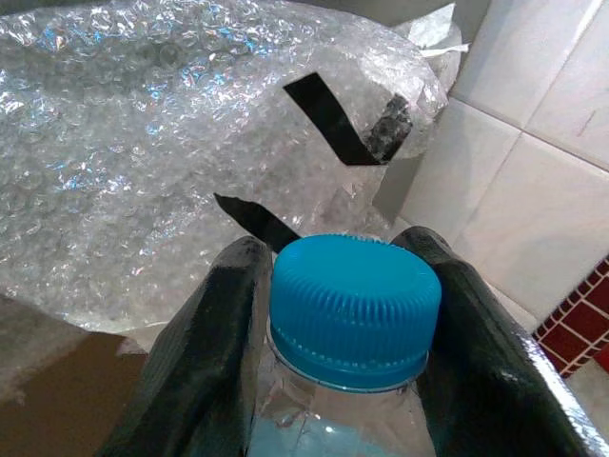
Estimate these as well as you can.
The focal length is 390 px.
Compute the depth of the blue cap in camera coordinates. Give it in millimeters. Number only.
63
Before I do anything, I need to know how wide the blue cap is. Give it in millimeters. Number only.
29
